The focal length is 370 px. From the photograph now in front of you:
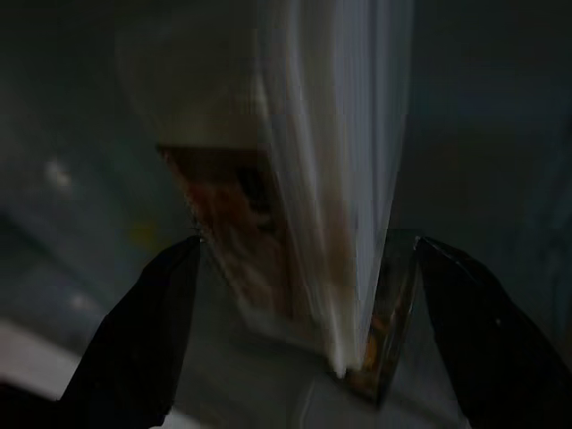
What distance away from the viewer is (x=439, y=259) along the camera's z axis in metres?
0.096

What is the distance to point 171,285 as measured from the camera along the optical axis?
84 millimetres

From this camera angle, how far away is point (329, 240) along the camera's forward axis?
9.9cm

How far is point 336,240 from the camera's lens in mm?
99

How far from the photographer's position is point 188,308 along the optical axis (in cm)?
9.8

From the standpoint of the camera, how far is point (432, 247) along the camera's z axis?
99 mm

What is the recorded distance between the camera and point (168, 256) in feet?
0.306

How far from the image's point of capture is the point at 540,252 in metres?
0.293
